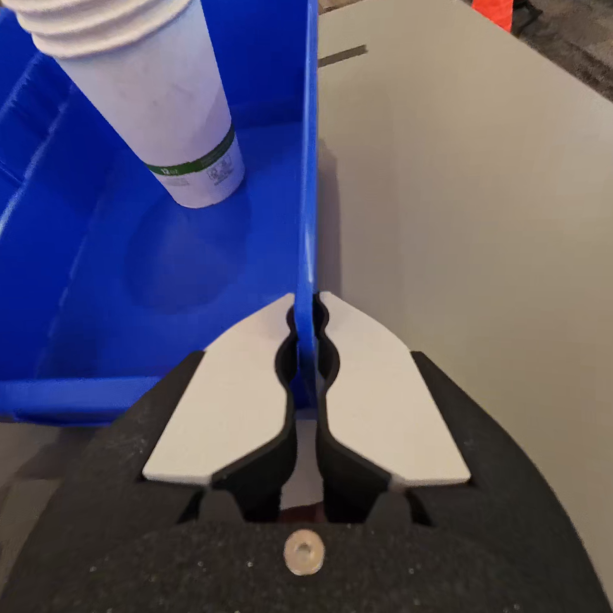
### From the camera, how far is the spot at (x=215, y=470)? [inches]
The camera is 2.5 inches from the spot at (x=215, y=470).

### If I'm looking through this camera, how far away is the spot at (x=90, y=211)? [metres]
Around 0.271 metres.

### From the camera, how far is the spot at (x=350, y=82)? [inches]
Roughly 14.8 inches.

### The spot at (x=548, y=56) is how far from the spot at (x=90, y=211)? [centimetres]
Around 222.6 centimetres, point to point.

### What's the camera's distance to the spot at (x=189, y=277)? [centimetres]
Its depth is about 23.0 centimetres.

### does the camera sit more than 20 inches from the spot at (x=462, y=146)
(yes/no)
no

